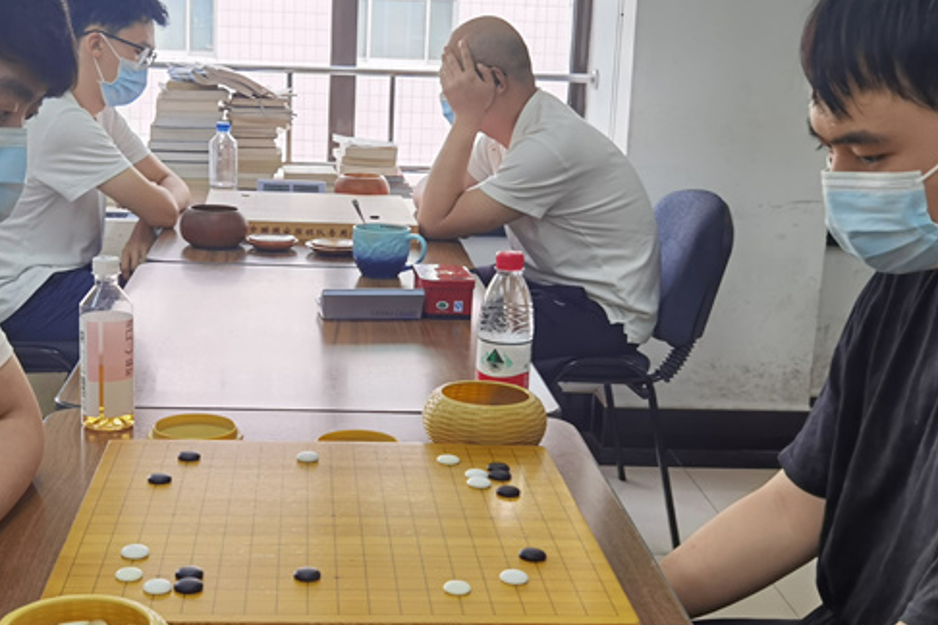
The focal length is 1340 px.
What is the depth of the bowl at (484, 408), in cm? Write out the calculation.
Edges: (422, 409), (546, 416)
Real size ≈ 13.9 cm
Size in the image = √((546 − 422)² + (416 − 409)²) = 124 px
Distance = focal length × real size / size in the image = 1340 × 13.9 / 124 = 150.2 cm
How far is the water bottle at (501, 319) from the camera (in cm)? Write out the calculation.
Edges: (511, 250), (500, 382)
Real size ≈ 15.8 cm
Size in the image = √((511 − 500)² + (382 − 250)²) = 132 px
Distance = focal length × real size / size in the image = 1340 × 15.8 / 132 = 160.4 cm
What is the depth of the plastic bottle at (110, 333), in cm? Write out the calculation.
Edges: (104, 255), (107, 432)
Real size ≈ 21.0 cm
Size in the image = √((107 − 104)² + (432 − 255)²) = 177 px
Distance = focal length × real size / size in the image = 1340 × 21.0 / 177 = 159.0 cm
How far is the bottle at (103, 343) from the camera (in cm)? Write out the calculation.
Edges: (106, 255), (106, 433)
Real size ≈ 21.0 cm
Size in the image = 433 − 255 = 178 px
Distance = focal length × real size / size in the image = 1340 × 21.0 / 178 = 158.1 cm
